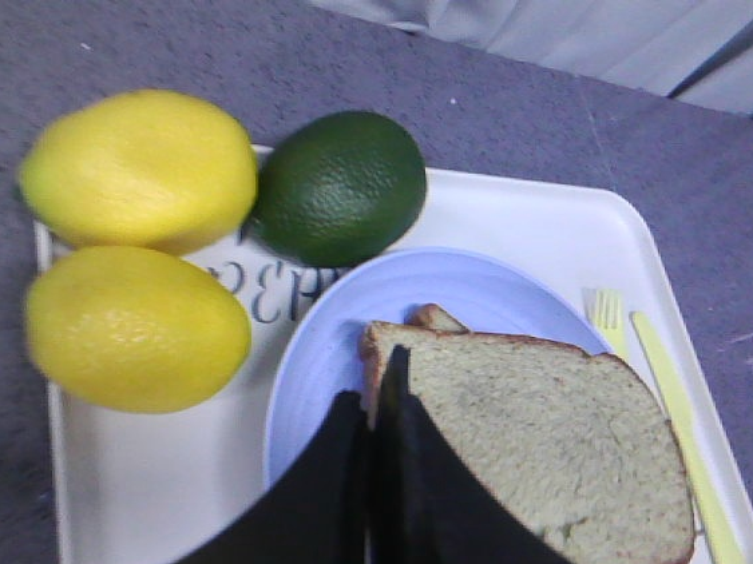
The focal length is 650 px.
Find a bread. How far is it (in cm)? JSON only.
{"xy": [559, 428], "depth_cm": 27.9}
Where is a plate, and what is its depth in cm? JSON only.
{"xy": [494, 297], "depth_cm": 36.0}
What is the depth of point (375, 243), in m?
0.294
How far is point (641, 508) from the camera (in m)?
0.271
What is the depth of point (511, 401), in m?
0.279
